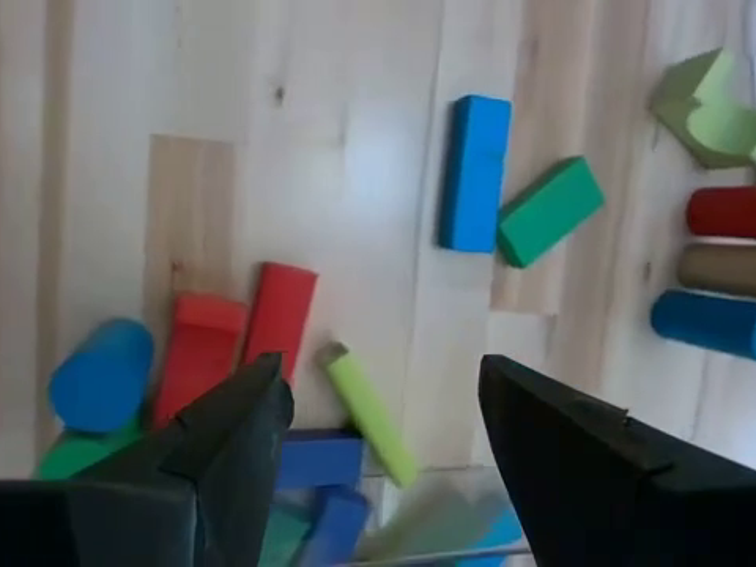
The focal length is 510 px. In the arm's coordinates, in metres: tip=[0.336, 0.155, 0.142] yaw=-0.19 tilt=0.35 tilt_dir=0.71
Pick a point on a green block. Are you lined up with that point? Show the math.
Green block: at (552, 211)
Where the gripper would land: (301, 303)
Gap right in the image ≈ 0.130 m
Gap up in the image ≈ 0.045 m
Image right, in the arm's axes = (cos(yaw), sin(yaw)) = (cos(-0.19), sin(-0.19)) = (0.982, -0.189)
Image up, in the arm's axes = (-sin(yaw), cos(yaw)) = (0.189, 0.982)
Move = gap right * image right + gap up * image up = 0.130 * (0.982, -0.189) + 0.045 * (0.189, 0.982) = (0.136, 0.020) m
Target = tip + move = (0.336, 0.155) + (0.136, 0.020) = (0.472, 0.175) m
Distance to move = sqrt(0.136^2 + 0.020^2) = 0.137 m
Lined up (within 0.02 m)? 0.137 >= 0.02, so no
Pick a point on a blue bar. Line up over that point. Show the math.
Blue bar: at (474, 153)
Where the gripper would land: (301, 303)
Gap right in the image ≈ 0.085 m
Gap up in the image ≈ 0.072 m
Image right, in the arm's axes = (cos(yaw), sin(yaw)) = (cos(-0.19), sin(-0.19)) = (0.982, -0.189)
Image up, in the arm's axes = (-sin(yaw), cos(yaw)) = (0.189, 0.982)
Move = gap right * image right + gap up * image up = 0.085 * (0.982, -0.189) + 0.072 * (0.189, 0.982) = (0.097, 0.055) m
Target = tip + move = (0.336, 0.155) + (0.097, 0.055) = (0.433, 0.210) m
Distance to move = sqrt(0.097^2 + 0.055^2) = 0.112 m
Lined up to begin with (within 0.02 m)? 0.112 >= 0.02, so no
